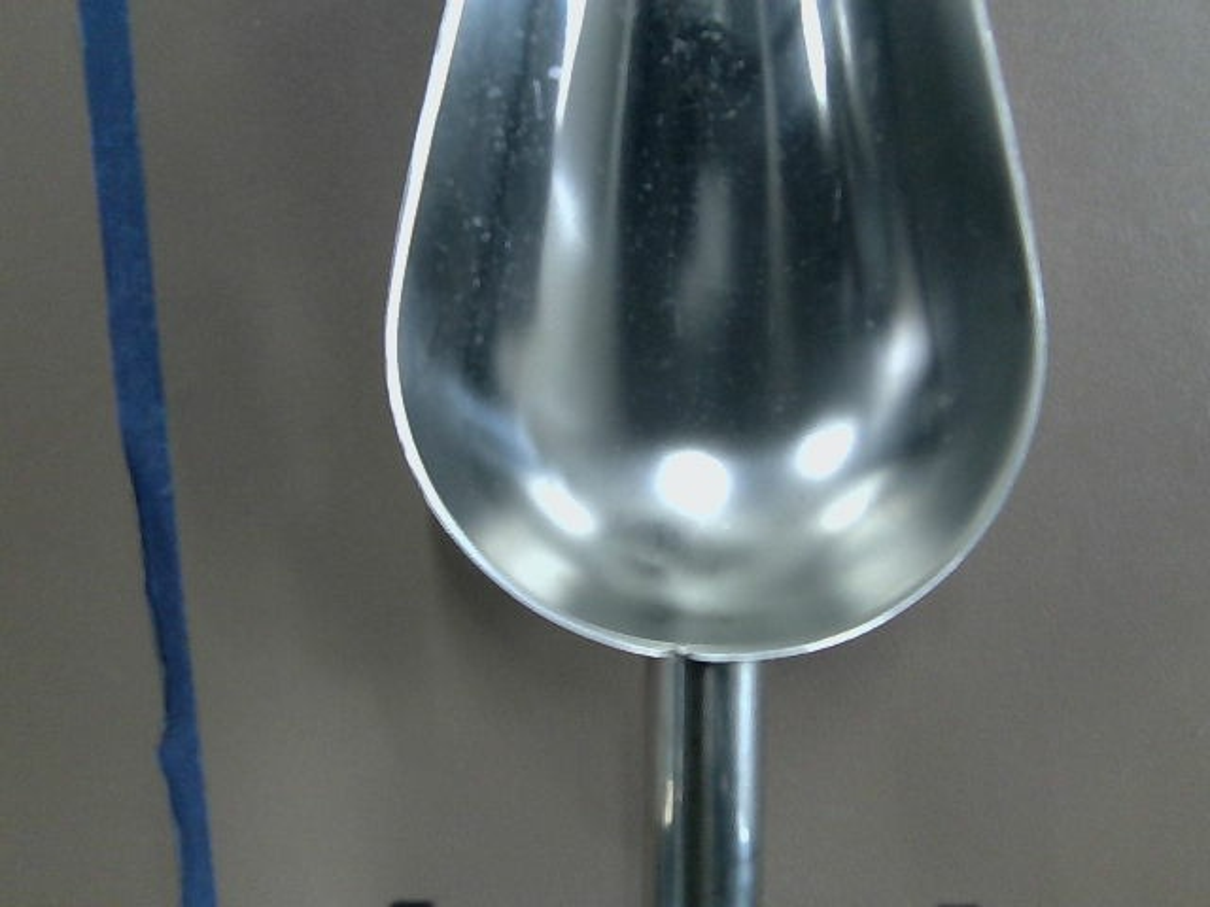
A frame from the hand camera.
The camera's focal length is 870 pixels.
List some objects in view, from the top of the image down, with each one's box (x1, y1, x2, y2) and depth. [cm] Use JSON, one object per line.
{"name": "blue tape strip", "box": [79, 0, 216, 907], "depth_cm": 16.9}
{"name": "metal scoop", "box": [386, 0, 1044, 907], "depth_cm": 16.4}

